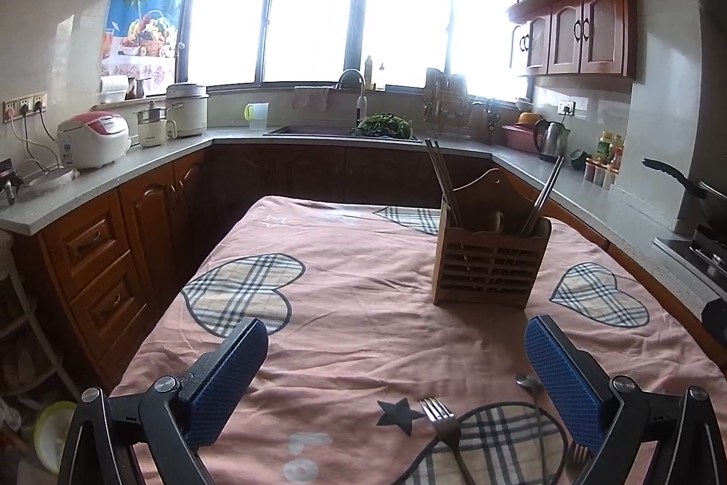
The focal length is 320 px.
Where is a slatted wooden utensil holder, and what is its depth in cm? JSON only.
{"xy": [487, 260], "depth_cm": 40.5}
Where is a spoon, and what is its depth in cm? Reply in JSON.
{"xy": [527, 382], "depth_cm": 29.4}
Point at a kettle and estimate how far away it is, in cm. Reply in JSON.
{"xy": [552, 141], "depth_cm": 148.8}
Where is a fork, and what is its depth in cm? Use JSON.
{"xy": [449, 433], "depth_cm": 23.6}
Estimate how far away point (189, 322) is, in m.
0.318
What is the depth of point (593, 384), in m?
0.065
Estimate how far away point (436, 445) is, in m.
0.227
